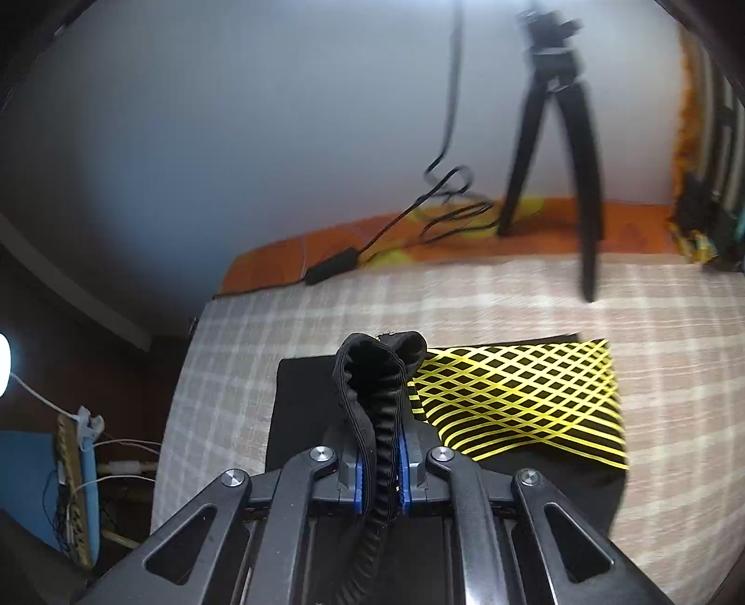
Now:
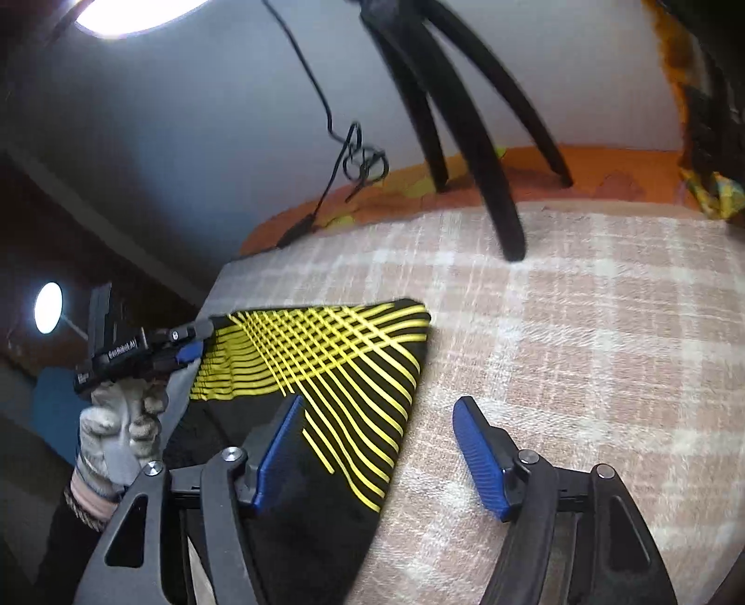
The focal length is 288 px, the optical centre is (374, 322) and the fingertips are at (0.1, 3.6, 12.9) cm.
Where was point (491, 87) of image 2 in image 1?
[563, 148]
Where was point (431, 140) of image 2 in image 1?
[515, 190]
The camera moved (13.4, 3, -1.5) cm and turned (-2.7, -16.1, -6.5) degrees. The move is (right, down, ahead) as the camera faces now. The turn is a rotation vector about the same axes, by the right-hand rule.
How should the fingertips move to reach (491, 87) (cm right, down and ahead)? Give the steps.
Same point in image 1: (563, 148)
Lens distortion: too large to triangulate
Estimated depth ~ 14.5 cm
Right of the camera ~ 8.5 cm
Down from the camera ~ -17.3 cm
From the fingertips = (right, down, depth) - fingertips = (8.5, -17.3, 14.5) - (0.1, 3.6, 12.9) = (8.4, -20.9, 1.6) cm
If I closed now, would that point be between the fingertips? no
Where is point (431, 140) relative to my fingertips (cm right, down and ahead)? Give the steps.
Same point in image 1: (515, 190)
Lens distortion: too large to triangulate
Estimated depth ~ 16.9 cm
Right of the camera ~ 4.0 cm
Down from the camera ~ -12.7 cm
From the fingertips = (right, down, depth) - fingertips = (4.0, -12.7, 16.9) - (0.1, 3.6, 12.9) = (3.9, -16.3, 4.0) cm
If I closed now, would that point be between the fingertips? no
